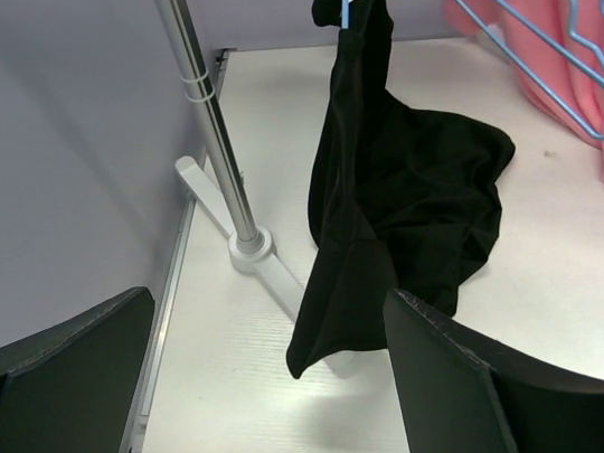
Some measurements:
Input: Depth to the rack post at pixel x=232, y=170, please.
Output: 41.6 cm
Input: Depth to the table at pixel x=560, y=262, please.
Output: 50.8 cm
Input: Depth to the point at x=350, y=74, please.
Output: 25.8 cm
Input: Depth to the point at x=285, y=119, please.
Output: 69.0 cm
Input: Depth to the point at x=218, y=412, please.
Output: 46.0 cm
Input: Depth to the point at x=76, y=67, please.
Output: 40.5 cm
